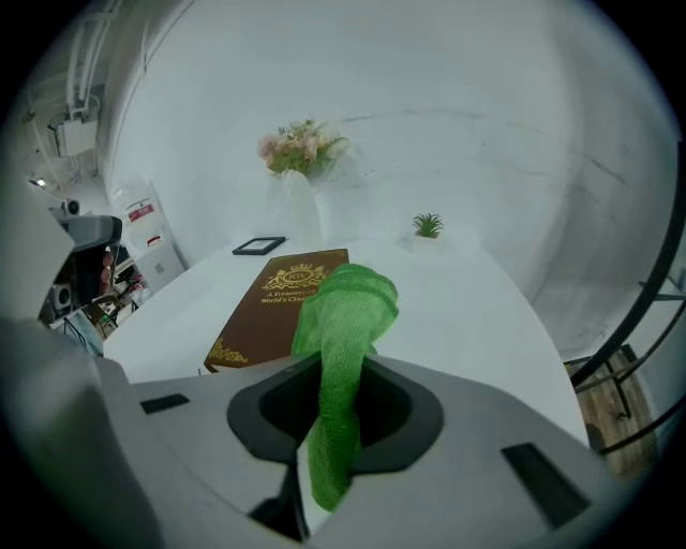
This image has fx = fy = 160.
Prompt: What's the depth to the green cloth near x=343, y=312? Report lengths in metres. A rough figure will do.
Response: 0.09 m

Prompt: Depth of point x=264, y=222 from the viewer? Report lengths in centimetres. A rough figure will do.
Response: 53 cm

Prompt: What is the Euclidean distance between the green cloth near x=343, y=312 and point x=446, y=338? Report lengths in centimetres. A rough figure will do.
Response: 16 cm

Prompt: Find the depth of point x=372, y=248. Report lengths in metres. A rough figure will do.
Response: 0.40 m

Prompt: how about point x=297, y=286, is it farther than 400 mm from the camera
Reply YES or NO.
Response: NO

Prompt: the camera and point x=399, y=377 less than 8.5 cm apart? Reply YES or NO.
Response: YES

